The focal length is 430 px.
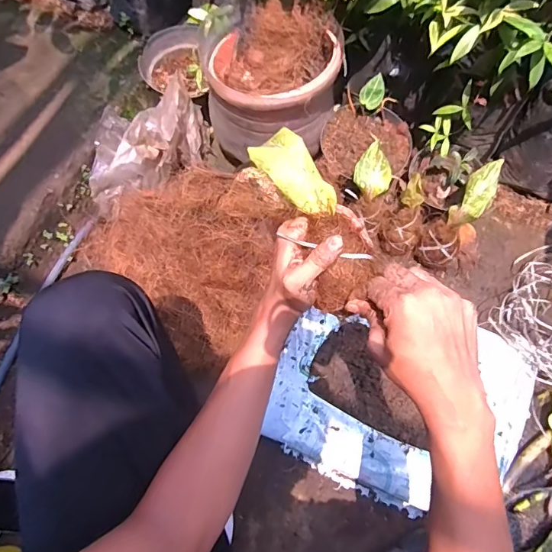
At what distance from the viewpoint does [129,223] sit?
787 mm

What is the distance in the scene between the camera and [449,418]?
311 mm

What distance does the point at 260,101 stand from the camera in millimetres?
714

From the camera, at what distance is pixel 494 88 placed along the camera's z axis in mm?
764

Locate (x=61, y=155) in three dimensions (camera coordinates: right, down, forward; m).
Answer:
(-0.437, -0.245, 0.921)

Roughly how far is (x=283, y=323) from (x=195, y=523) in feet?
0.66

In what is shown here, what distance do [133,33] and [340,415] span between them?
95.3cm

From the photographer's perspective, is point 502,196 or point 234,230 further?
point 502,196

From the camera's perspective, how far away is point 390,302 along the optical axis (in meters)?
0.34

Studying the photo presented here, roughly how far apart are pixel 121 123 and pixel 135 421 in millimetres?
726

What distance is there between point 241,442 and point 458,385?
0.719ft

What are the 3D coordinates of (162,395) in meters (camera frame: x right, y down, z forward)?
(-0.107, 0.115, 0.411)

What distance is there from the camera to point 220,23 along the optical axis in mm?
814

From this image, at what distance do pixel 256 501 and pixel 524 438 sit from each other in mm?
467

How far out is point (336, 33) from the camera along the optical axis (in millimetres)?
759

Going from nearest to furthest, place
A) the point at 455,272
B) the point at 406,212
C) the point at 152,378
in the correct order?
1. the point at 152,378
2. the point at 406,212
3. the point at 455,272

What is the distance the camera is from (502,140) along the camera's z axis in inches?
35.02

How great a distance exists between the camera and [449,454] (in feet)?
1.02

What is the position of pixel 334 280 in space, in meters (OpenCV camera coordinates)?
(0.058, 0.005, 0.416)

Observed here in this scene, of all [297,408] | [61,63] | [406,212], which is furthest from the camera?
[61,63]

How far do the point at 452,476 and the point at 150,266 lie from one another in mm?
567

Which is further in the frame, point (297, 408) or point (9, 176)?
point (9, 176)

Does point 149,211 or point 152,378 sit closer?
point 152,378
